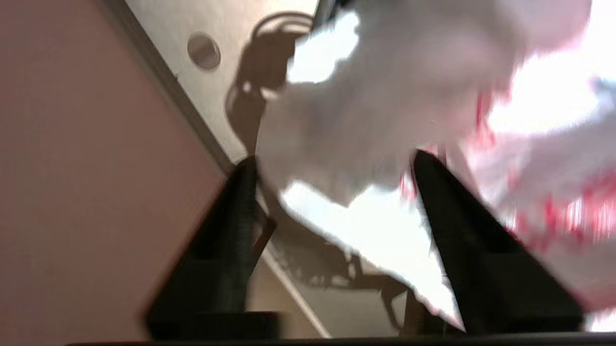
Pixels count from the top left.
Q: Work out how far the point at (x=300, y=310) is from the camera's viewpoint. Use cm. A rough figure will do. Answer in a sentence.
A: The point at (x=300, y=310) lies at roughly 81 cm from the camera.
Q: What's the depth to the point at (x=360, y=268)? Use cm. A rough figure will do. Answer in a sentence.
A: The depth at the point at (x=360, y=268) is 68 cm.
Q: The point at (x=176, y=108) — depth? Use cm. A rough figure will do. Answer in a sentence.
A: Relative to the camera, the point at (x=176, y=108) sits at a depth of 55 cm.
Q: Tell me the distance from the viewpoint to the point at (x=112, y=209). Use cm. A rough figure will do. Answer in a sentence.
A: From the lens, the point at (x=112, y=209) is about 45 cm away.
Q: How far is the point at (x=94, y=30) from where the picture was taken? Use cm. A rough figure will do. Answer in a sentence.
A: The point at (x=94, y=30) is at a depth of 47 cm.
